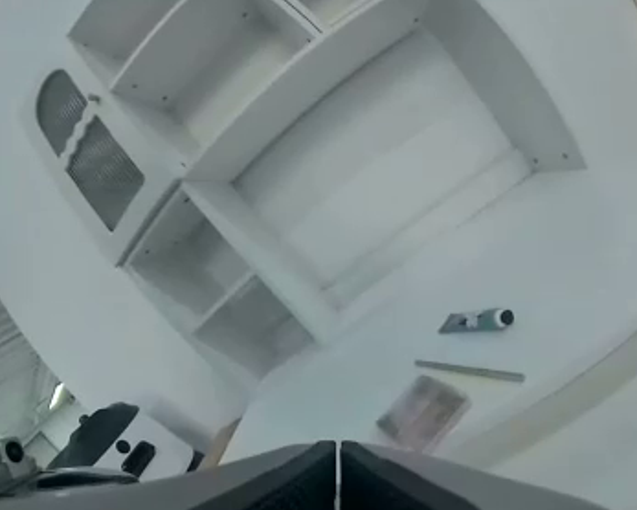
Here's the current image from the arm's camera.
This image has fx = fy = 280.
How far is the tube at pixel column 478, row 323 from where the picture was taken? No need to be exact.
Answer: 30 cm
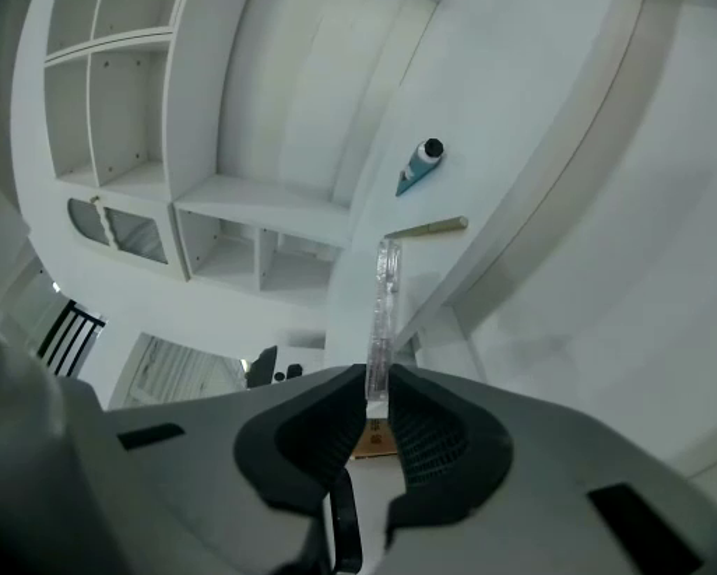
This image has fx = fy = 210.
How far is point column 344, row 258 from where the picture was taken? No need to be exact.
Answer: 60 cm
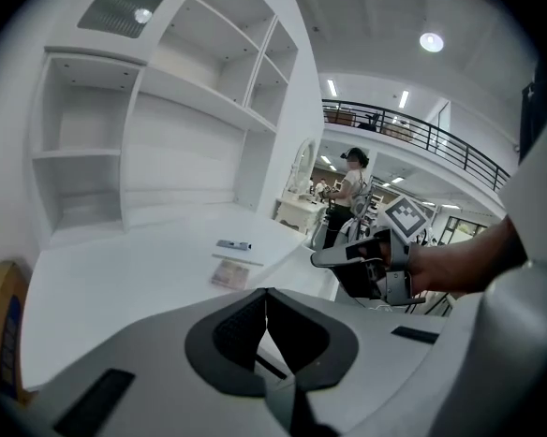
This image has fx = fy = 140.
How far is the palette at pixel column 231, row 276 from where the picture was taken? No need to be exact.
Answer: 34 cm
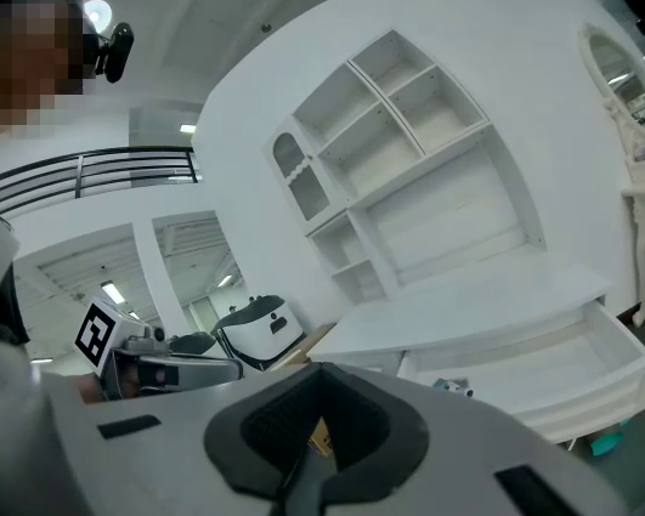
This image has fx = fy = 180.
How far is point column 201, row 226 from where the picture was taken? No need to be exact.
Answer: 251 cm
